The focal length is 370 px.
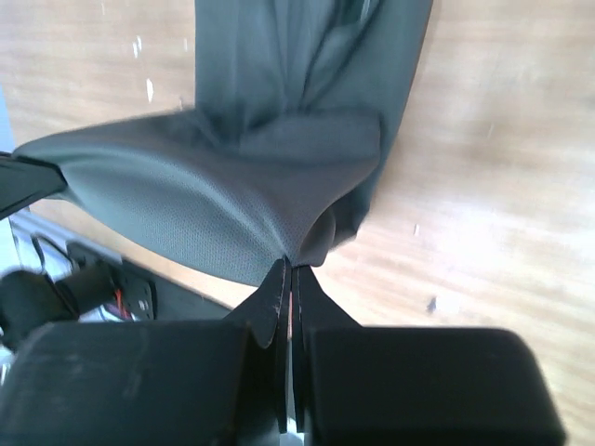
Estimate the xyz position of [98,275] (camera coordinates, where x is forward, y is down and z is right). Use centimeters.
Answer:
(49.0, 7.2, -27.2)

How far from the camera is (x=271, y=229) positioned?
0.15 m

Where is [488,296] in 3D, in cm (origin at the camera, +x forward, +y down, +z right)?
(25.4, 5.2, 13.3)

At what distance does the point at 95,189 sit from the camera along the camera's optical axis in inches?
8.07

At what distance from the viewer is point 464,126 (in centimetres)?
22.9

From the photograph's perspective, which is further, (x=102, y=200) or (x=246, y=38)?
(x=246, y=38)

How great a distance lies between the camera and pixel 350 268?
307 mm

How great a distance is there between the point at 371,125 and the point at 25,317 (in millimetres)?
421

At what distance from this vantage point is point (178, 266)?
438mm

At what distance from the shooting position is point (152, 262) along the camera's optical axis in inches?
18.22

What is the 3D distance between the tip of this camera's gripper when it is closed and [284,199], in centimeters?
3.2

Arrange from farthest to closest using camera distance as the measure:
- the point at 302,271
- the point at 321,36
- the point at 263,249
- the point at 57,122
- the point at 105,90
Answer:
the point at 57,122
the point at 105,90
the point at 321,36
the point at 263,249
the point at 302,271

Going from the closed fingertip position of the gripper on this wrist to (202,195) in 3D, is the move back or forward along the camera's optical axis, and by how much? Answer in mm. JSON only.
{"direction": "forward", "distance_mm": 24}

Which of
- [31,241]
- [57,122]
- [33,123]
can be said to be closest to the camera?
[57,122]

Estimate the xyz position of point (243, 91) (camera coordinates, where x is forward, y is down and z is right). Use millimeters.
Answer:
(302, -109, -46)

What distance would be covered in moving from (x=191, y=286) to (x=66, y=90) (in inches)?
11.41

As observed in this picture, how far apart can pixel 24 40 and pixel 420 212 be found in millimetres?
532

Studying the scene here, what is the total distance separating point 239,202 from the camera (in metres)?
0.16

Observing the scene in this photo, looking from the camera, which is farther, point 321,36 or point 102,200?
point 321,36

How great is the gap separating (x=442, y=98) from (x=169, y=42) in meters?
0.25

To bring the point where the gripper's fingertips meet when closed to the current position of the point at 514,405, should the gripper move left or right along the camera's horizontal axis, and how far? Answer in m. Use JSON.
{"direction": "right", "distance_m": 0.021}

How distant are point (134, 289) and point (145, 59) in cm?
29.4

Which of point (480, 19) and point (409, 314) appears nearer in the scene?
point (480, 19)

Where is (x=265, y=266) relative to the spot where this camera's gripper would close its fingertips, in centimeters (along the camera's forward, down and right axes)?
(0.6, 0.1, -1.1)

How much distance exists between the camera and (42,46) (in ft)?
1.46

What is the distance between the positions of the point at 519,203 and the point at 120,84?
39.4cm

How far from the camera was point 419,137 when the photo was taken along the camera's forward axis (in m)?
0.25
